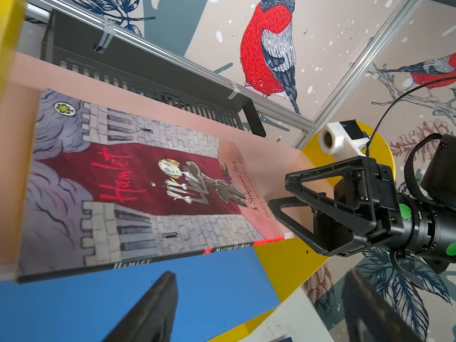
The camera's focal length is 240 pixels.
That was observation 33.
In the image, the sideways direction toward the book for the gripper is left.
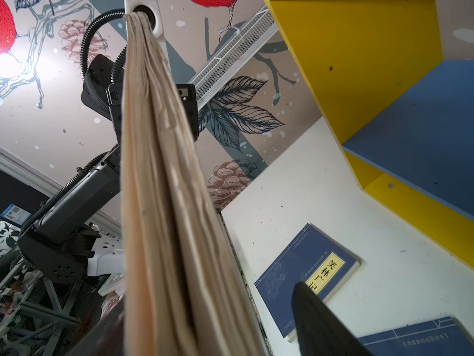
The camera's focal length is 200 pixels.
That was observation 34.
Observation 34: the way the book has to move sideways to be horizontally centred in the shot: left.
